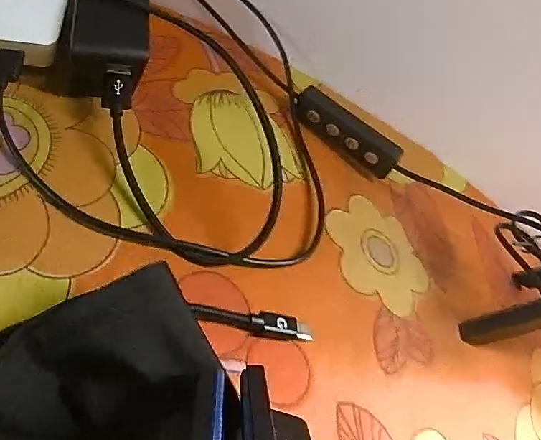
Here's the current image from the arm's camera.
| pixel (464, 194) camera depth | 0.308 m |
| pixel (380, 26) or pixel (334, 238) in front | Pixel (334, 238) |
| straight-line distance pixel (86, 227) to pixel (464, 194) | 0.263 m |
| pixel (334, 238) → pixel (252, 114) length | 0.084 m |
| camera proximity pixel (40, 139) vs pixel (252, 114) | Pixel (40, 139) |
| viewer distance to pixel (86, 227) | 0.161 m |
